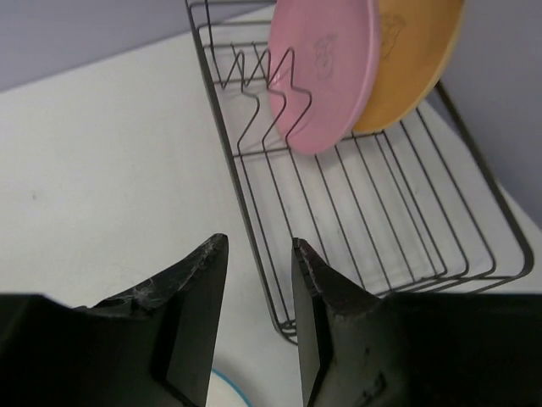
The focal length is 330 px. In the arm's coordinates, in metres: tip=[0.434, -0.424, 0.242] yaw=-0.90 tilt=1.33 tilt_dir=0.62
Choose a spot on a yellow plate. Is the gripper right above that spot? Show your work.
Yellow plate: at (420, 29)
Going straight down, the gripper lands at: (224, 311)
Error right in the picture ≈ 0.150 m
Error up in the picture ≈ 0.226 m
Picture right, in the arm's axes = (cos(yaw), sin(yaw)) = (cos(-0.90), sin(-0.90)) = (0.622, -0.783)
Picture up, in the arm's axes = (-sin(yaw), cos(yaw)) = (0.783, 0.622)
Move = error right · picture right + error up · picture up = 0.150 · (0.622, -0.783) + 0.226 · (0.783, 0.622) = (0.270, 0.023) m
New position = tip + move = (0.434, -0.424) + (0.270, 0.023) = (0.704, -0.401) m
Length of the move = √(0.270² + 0.023²) = 0.271 m
Lined up (within 0.02 m)? 0.271 ≥ 0.02, so no
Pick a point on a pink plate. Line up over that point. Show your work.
Pink plate: at (324, 38)
Going straight down, the gripper lands at: (224, 311)
Error right in the picture ≈ 0.072 m
Error up in the picture ≈ 0.239 m
Picture right, in the arm's axes = (cos(yaw), sin(yaw)) = (cos(-0.90), sin(-0.90)) = (0.622, -0.783)
Picture up, in the arm's axes = (-sin(yaw), cos(yaw)) = (0.783, 0.622)
Move = error right · picture right + error up · picture up = 0.072 · (0.622, -0.783) + 0.239 · (0.783, 0.622) = (0.232, 0.092) m
New position = tip + move = (0.434, -0.424) + (0.232, 0.092) = (0.666, -0.332) m
Length of the move = √(0.232² + 0.092²) = 0.250 m
Lined up before moving (within 0.02 m)? 0.250 ≥ 0.02, so no
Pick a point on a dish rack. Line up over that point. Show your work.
Dish rack: at (403, 209)
Going straight down, the gripper lands at: (224, 311)
Error right in the picture ≈ 0.217 m
Error up in the picture ≈ 0.128 m
Picture right, in the arm's axes = (cos(yaw), sin(yaw)) = (cos(-0.90), sin(-0.90)) = (0.622, -0.783)
Picture up, in the arm's axes = (-sin(yaw), cos(yaw)) = (0.783, 0.622)
Move = error right · picture right + error up · picture up = 0.217 · (0.622, -0.783) + 0.128 · (0.783, 0.622) = (0.235, -0.090) m
New position = tip + move = (0.434, -0.424) + (0.235, -0.090) = (0.669, -0.514) m
Length of the move = √(0.235² + (-0.090)²) = 0.252 m
Lined up before moving (within 0.02 m)? 0.252 ≥ 0.02, so no
